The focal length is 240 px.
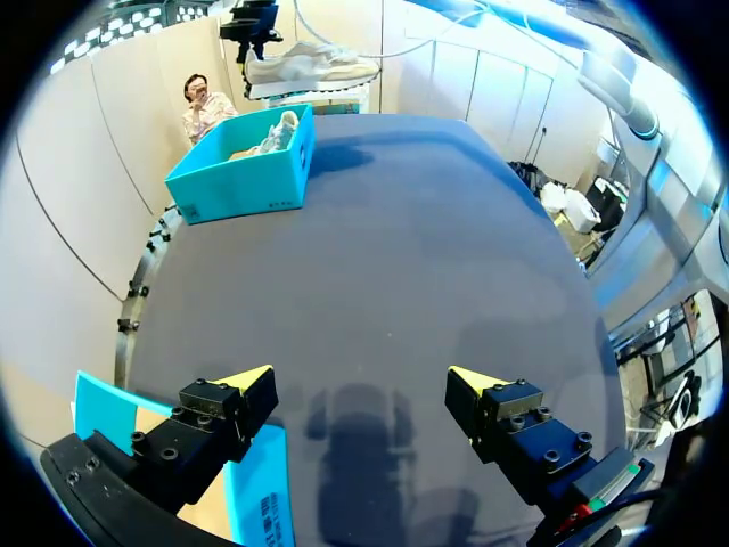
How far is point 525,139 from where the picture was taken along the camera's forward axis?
169.5 centimetres

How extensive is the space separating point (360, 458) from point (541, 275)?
1.502 ft

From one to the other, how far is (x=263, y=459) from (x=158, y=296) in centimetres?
37.1

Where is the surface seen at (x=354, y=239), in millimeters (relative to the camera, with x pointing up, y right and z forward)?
(71, -13, 430)

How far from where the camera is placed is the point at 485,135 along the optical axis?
5.912 feet

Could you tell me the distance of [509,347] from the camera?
0.31 meters

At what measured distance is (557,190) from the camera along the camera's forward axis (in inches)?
65.59

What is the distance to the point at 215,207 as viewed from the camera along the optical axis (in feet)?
1.45

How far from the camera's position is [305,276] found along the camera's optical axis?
38.5 centimetres

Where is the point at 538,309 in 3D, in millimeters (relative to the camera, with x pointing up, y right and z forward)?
(-54, 317, 348)

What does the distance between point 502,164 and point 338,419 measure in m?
0.84

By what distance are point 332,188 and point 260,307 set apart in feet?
1.03

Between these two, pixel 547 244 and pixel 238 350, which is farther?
pixel 547 244

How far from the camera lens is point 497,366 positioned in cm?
29.8

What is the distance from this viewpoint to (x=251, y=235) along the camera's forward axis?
0.44 metres

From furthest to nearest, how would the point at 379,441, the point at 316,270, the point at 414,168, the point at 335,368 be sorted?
1. the point at 414,168
2. the point at 316,270
3. the point at 335,368
4. the point at 379,441

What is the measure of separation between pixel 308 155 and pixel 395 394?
0.56 metres

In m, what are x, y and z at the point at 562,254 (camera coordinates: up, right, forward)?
(0.059, 0.474, 0.424)

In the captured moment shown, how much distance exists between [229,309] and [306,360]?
0.523 ft

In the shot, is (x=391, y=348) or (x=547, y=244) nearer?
(x=391, y=348)

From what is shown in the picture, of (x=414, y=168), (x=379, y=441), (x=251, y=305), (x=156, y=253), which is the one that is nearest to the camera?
(x=379, y=441)

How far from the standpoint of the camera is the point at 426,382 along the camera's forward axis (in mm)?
291

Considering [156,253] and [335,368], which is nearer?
[335,368]
